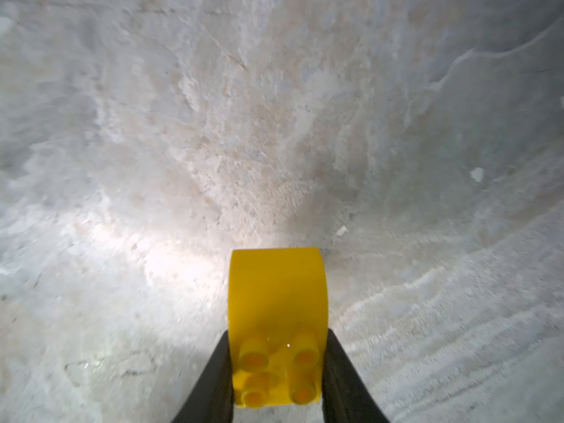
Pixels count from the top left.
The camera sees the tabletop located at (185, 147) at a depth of 5 in.
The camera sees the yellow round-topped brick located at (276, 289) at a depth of 3 in.
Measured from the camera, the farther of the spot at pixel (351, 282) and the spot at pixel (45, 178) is the spot at pixel (351, 282).
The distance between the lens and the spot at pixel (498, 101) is 5 in.
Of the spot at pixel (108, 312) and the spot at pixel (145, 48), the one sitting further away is the spot at pixel (108, 312).
